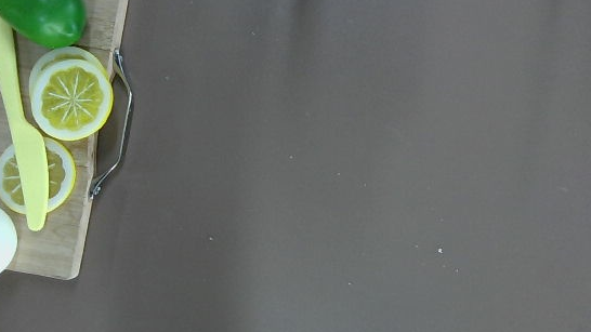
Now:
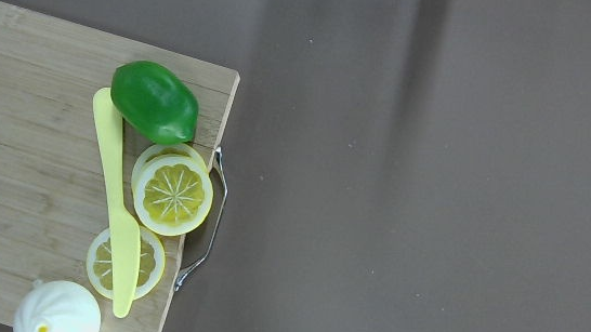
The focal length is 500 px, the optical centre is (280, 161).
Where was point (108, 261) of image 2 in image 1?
[17, 176]
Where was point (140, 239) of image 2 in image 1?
[45, 150]
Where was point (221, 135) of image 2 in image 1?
[119, 38]
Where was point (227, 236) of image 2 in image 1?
[139, 140]
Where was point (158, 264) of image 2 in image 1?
[68, 173]
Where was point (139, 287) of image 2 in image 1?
[51, 198]
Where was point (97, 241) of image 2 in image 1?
[3, 158]
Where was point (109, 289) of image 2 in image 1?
[21, 204]
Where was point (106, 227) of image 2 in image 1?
[10, 143]
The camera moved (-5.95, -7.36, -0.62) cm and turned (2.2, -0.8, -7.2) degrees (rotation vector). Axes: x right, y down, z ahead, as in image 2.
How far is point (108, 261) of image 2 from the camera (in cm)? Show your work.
In image 1: (17, 176)
Lens distortion: small
With the camera's turn undone = (17, 176) rotated by (-2.2, 0.8, 7.2) degrees = (25, 163)
Parallax in y = 163 - 261 = -98 px
Pixels from centre = 163 - 161 = 2 px
Depth = (focal length * move down - pixels from centre * move ahead) / parallax = (500 * (-7.36) - 2 * (-0.62)) / (-98) = (-3680 - (-1.24)) / (-98) = -3678.76 / (-98) = 37.5 cm
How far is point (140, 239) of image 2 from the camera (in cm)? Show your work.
In image 1: (45, 150)
Lens distortion: small
With the camera's turn undone = (45, 150) rotated by (-2.2, 0.8, 7.2) degrees = (56, 140)
Parallax in y = 140 - 239 = -99 px
Pixels from centre = 140 - 161 = -21 px
Depth = (focal length * move down - pixels from centre * move ahead) / parallax = (500 * (-7.36) - (-21) * (-0.62)) / (-99) = (-3680 - 13.02) / (-99) = -3693.02 / (-99) = 37.3 cm
